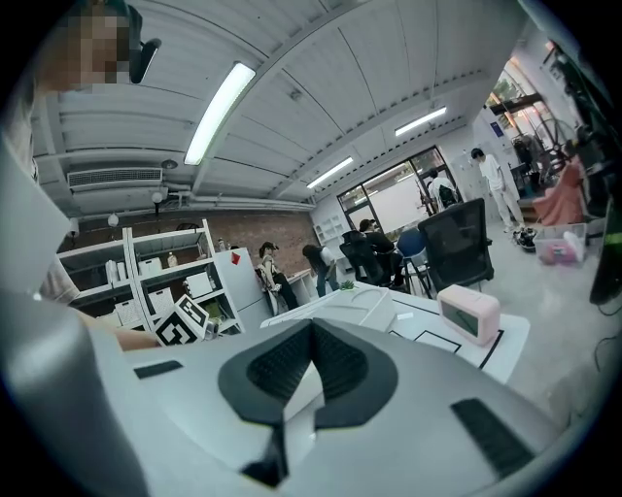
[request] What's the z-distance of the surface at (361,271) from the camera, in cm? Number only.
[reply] 197.3
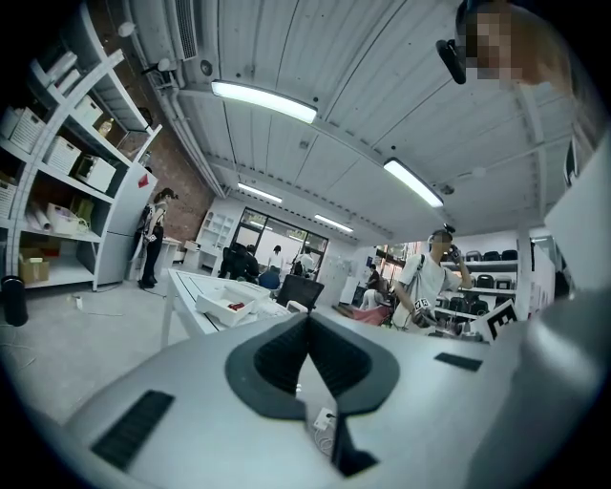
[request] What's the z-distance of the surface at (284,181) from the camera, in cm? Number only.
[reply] 333.7
